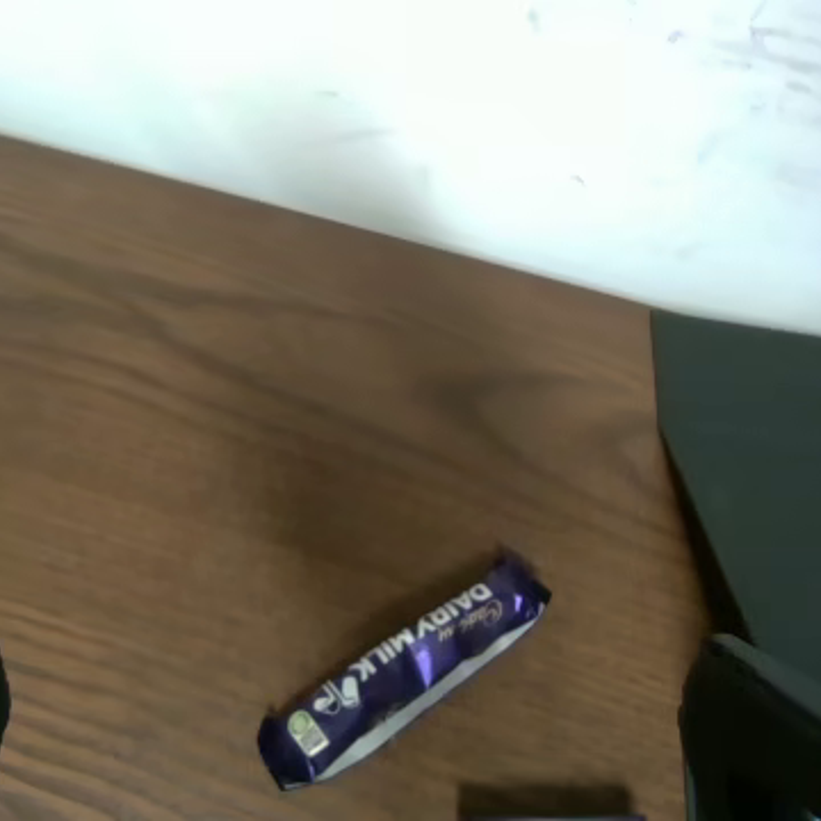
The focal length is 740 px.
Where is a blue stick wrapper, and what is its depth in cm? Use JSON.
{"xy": [315, 740], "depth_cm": 30.4}
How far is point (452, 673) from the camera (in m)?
0.33
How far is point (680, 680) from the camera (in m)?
0.35
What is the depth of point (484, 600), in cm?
33.6
